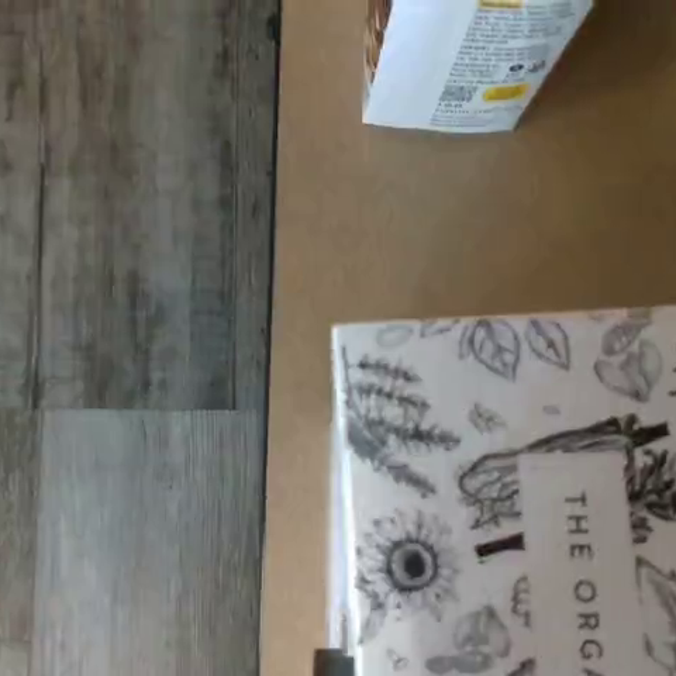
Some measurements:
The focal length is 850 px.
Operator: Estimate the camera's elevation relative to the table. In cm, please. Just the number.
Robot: 30.4
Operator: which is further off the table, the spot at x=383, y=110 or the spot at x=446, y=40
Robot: spot at x=446, y=40
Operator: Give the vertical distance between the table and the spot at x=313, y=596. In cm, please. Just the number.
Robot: 0.0
